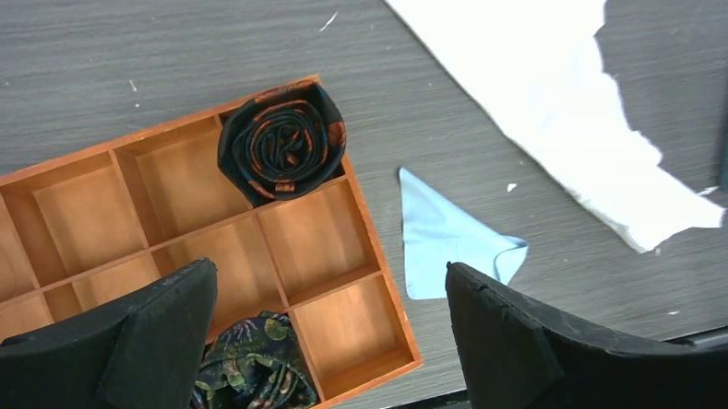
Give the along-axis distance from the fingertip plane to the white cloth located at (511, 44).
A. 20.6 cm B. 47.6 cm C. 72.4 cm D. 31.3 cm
D.
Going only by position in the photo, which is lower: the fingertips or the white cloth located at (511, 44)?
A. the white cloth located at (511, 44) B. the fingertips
B.
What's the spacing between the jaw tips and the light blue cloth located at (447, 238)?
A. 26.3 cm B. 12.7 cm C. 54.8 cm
A.
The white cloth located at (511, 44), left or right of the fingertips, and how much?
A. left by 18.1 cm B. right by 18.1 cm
B.
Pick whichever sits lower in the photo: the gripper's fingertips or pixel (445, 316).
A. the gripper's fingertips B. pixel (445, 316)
B.
